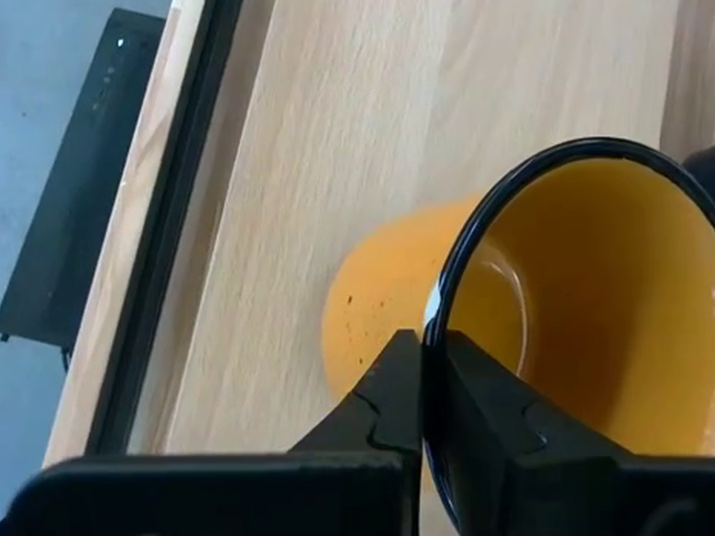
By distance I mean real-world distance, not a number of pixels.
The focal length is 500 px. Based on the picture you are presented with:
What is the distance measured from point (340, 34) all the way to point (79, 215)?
3.054 ft

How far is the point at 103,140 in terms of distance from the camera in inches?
43.88

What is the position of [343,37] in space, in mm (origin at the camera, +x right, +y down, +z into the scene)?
(-10, -171, 371)

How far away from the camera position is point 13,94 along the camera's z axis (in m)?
1.10

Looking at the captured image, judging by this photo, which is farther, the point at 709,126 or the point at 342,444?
the point at 709,126

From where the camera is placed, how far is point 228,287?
347mm

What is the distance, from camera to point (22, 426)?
3.479ft

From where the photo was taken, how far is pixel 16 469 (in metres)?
1.05

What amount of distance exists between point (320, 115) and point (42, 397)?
101.3 cm

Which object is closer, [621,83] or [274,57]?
[274,57]

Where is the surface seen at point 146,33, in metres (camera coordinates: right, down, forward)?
(-0.470, -0.528, 1.146)

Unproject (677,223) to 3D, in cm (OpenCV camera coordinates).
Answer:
(8.4, -1.2, 12.4)

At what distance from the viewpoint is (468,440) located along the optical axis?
0.247 ft

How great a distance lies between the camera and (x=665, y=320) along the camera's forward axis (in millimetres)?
135

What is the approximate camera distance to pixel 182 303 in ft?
1.06

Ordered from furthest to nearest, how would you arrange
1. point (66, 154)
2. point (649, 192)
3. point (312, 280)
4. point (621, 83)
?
point (66, 154), point (621, 83), point (312, 280), point (649, 192)

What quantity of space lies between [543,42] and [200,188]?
29.4 centimetres

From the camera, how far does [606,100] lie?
0.40 metres

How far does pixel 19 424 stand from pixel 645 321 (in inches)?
48.87

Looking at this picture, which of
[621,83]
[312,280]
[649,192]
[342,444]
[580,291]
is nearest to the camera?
[342,444]

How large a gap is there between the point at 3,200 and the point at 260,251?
997 millimetres

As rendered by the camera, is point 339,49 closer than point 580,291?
No

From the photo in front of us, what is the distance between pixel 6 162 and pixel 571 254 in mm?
1250
